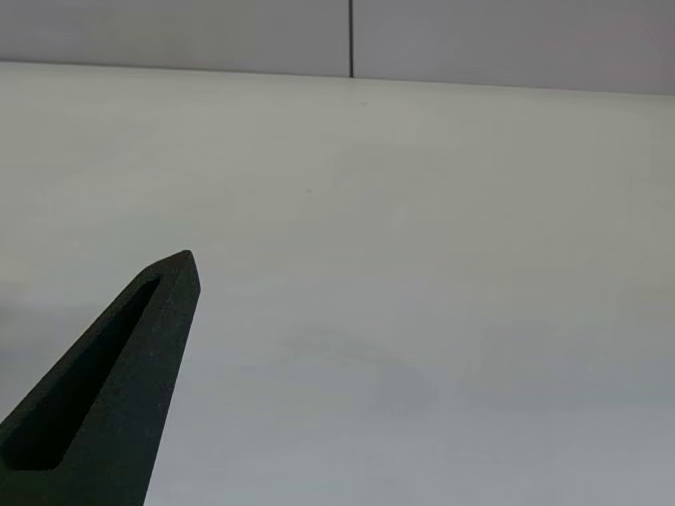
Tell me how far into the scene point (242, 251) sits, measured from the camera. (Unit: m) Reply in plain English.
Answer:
The z-distance from the camera to point (242, 251) is 0.463m.
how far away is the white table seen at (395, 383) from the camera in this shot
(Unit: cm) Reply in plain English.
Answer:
The depth of the white table seen at (395, 383) is 37.3cm.
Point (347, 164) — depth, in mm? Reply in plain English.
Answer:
Point (347, 164) sits 564mm from the camera.
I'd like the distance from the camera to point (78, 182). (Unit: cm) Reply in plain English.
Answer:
Point (78, 182) is at a depth of 52.6cm.
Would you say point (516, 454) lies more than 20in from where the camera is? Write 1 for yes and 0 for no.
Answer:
0
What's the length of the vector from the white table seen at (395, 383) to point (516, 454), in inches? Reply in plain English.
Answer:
As the crow flies, the white table seen at (395, 383) to point (516, 454) is 3.1in.
